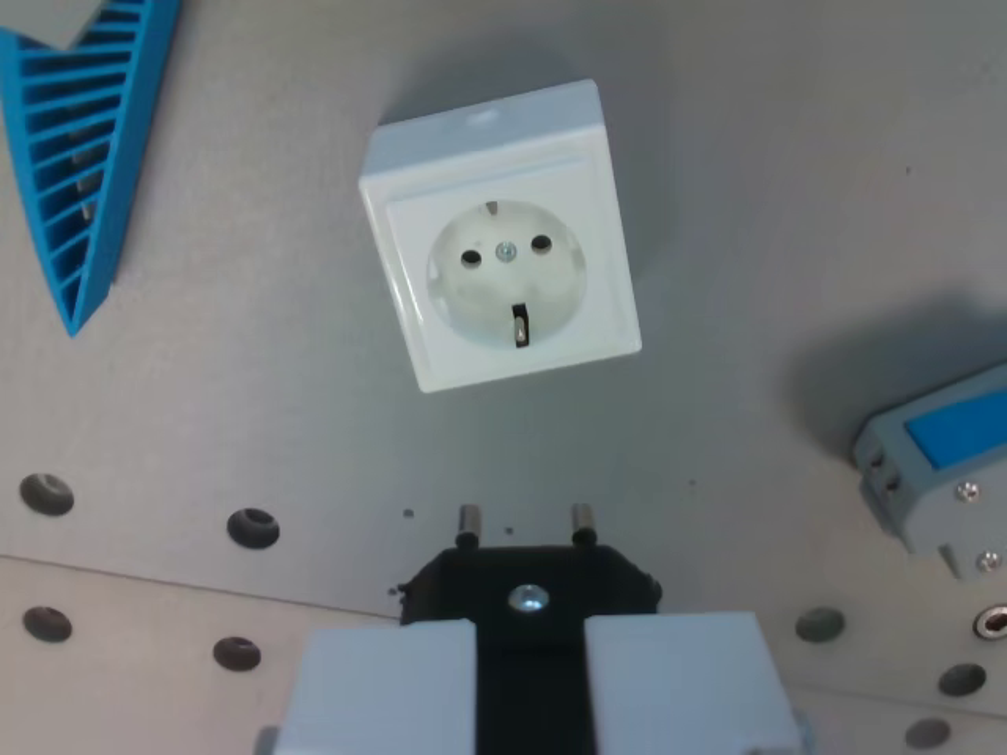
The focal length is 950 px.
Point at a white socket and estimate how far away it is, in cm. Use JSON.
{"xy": [491, 200], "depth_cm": 22.8}
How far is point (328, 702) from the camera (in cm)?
10.3
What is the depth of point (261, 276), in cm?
29.2
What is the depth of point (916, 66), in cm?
26.4
